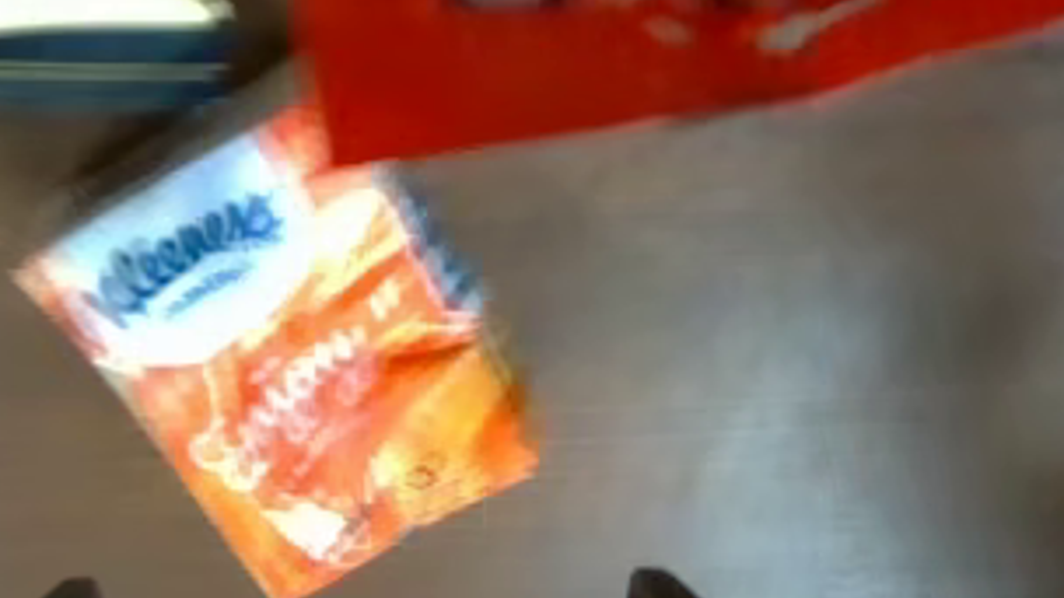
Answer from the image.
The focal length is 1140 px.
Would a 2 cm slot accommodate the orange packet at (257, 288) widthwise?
Nope
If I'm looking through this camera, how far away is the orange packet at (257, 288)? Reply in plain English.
The orange packet at (257, 288) is at a depth of 16.4 cm.
